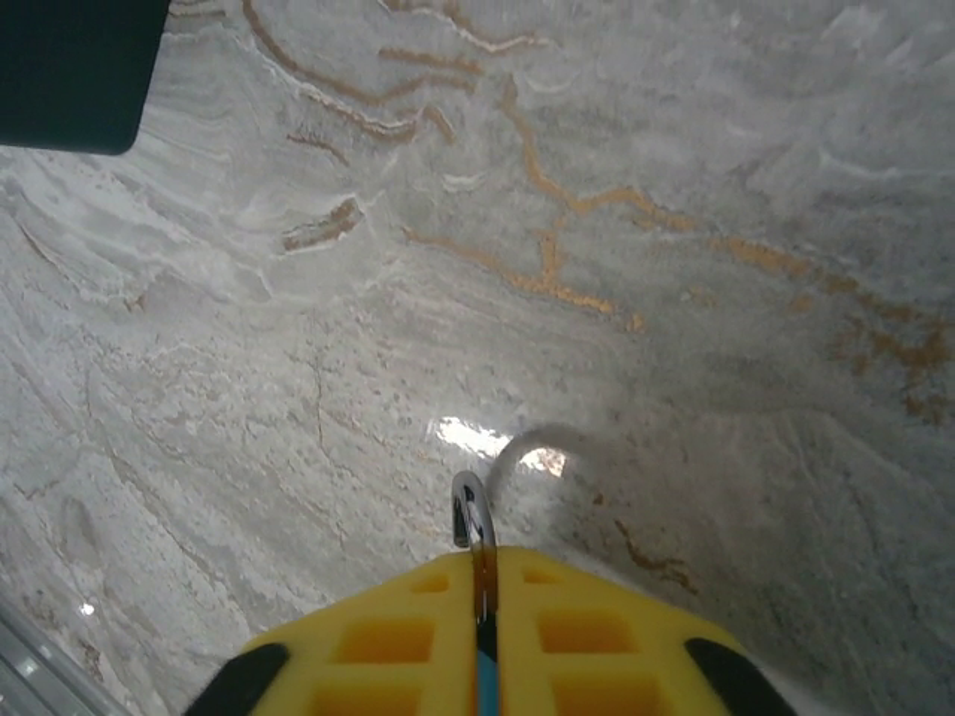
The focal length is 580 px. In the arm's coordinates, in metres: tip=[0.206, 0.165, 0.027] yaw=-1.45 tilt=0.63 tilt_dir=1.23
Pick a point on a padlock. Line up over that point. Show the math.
Padlock: at (473, 512)
Spot straight below the gripper: (534, 537)
Offset right in the image: about -0.006 m
Offset up in the image: about 0.008 m
Image right, in the arm's axes = (cos(yaw), sin(yaw)) = (cos(-1.45), sin(-1.45)) = (0.121, -0.993)
Image up, in the arm's axes = (-sin(yaw), cos(yaw)) = (0.993, 0.121)
Move = offset right * image right + offset up * image up = -0.006 * (0.121, -0.993) + 0.008 * (0.993, 0.121) = (0.007, 0.007) m
Goal = tip + move = (0.206, 0.165) + (0.007, 0.007) = (0.213, 0.172) m
Distance to move = sqrt(0.007^2 + 0.007^2) = 0.010 m
Lined up to begin with (within 0.02 m)? 0.010 < 0.02, so yes
